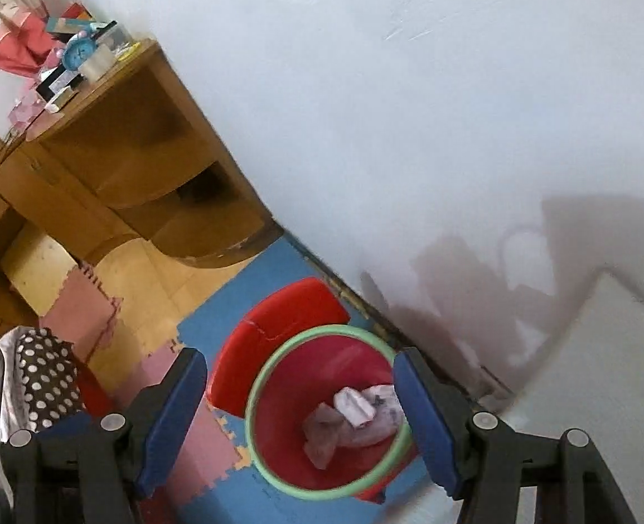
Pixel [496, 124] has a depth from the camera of 17.8 centimetres.
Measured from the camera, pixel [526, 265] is 25.2 centimetres away.
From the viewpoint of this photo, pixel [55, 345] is 88.2 centimetres away.
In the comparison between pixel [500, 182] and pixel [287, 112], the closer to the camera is pixel [500, 182].
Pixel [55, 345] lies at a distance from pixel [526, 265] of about 127.4 centimetres.
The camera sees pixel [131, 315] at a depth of 130.5 centimetres.
